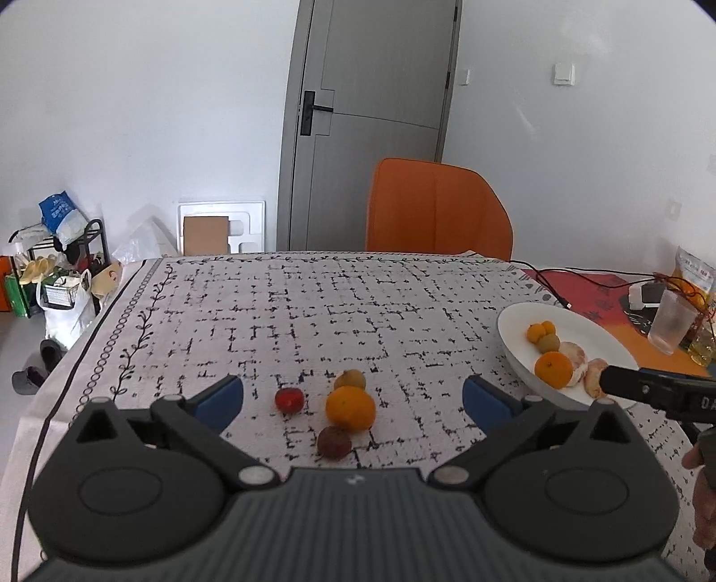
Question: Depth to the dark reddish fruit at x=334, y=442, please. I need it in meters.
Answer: Estimated at 0.219 meters.

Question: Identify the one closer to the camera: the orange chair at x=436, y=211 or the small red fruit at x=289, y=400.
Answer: The small red fruit is nearer the lens.

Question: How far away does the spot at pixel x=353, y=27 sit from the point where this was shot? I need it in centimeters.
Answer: About 126.6 centimeters from the camera.

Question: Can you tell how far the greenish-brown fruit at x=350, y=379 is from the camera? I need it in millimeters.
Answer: Close to 273 millimeters.

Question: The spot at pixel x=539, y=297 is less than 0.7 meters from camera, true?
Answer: yes

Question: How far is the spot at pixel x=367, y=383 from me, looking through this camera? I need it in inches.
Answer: Roughly 11.8 inches.

